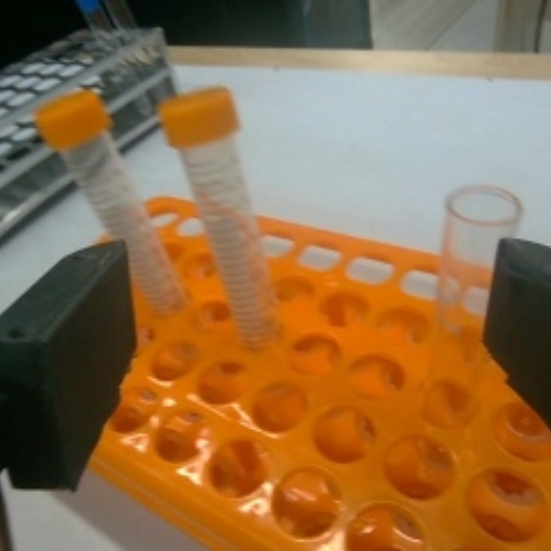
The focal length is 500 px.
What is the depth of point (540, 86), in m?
0.37
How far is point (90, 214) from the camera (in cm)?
35.7
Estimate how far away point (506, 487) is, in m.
0.13
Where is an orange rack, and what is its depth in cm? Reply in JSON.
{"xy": [274, 441], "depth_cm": 14.6}
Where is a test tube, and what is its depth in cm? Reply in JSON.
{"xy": [74, 120], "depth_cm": 15.0}
